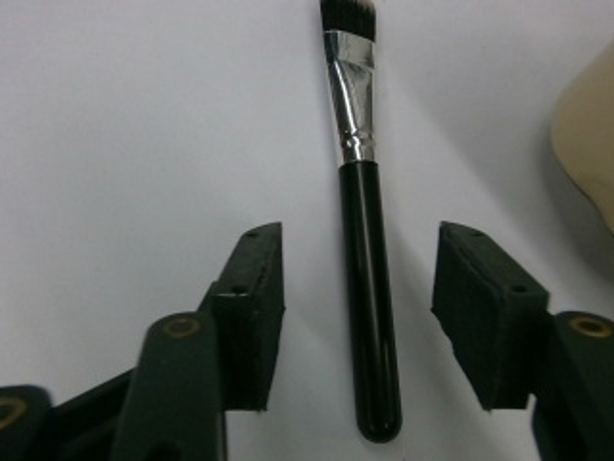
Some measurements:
| camera distance point (x=490, y=131) minus point (x=595, y=141) | 2.6 cm. |
| camera distance point (x=578, y=68) minus the black handle at (x=371, y=317) | 2.9 cm. |
| viewer distance to point (x=300, y=248) | 12.3 cm. |
